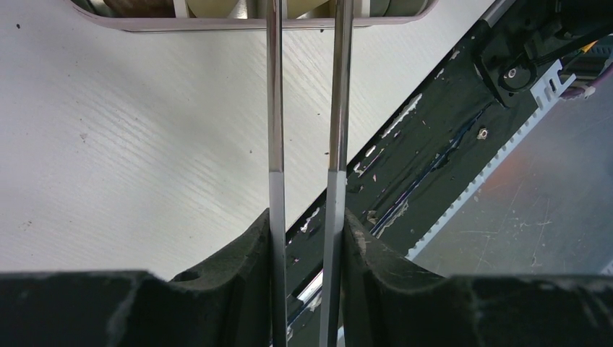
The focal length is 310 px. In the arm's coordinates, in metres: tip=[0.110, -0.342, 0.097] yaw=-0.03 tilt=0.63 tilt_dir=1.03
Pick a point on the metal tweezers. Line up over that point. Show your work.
Metal tweezers: at (343, 22)
Where the gripper would land: (267, 161)
Gap right in the image ≈ 0.010 m
Gap up in the image ≈ 0.082 m
Image right, in the arm's axes = (cos(yaw), sin(yaw)) = (cos(-0.03), sin(-0.03)) = (1.000, -0.030)
Image up, in the arm's axes = (-sin(yaw), cos(yaw)) = (0.030, 1.000)
Move = gap right × image right + gap up × image up = 0.010 × (1.000, -0.030) + 0.082 × (0.030, 1.000) = (0.012, 0.082) m
Goal = tip + move = (0.110, -0.342) + (0.012, 0.082) = (0.122, -0.260) m
Distance to move = √(0.012² + 0.082²) = 0.083 m
Lined up already (within 0.02 m)? 0.083 ≥ 0.02, so no
